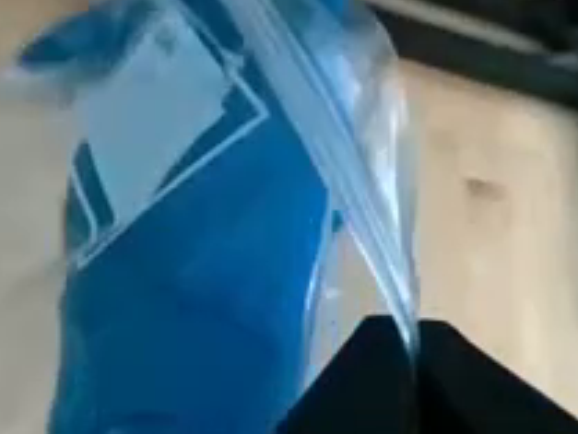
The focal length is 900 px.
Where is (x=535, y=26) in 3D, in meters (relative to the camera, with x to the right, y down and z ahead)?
(0.167, -0.129, 0.596)

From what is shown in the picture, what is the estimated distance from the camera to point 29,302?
392mm

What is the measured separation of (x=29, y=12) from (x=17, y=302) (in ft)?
0.531

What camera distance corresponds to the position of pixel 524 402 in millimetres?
81

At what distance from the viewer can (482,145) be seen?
541 mm

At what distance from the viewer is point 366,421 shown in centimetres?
7.7

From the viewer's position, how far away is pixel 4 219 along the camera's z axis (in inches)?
15.97

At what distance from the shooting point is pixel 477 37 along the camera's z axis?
56.7 cm

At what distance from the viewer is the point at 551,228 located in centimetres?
52.8

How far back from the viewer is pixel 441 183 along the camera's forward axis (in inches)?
20.23

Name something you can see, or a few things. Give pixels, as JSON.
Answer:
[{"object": "crinkled clear plastic bag", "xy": [253, 117]}]

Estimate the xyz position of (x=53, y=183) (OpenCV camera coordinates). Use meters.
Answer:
(-0.109, -0.016, 0.422)
